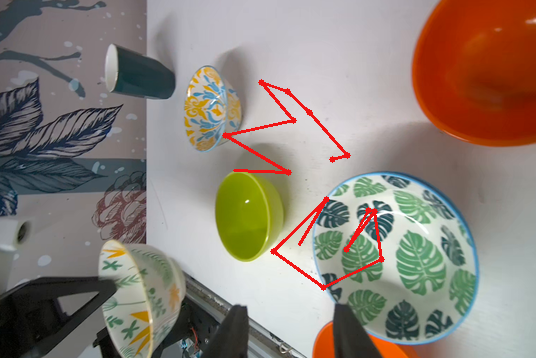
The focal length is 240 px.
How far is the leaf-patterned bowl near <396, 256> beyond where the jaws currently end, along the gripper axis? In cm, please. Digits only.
10.5
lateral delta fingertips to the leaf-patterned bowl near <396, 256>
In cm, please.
right by 9.8
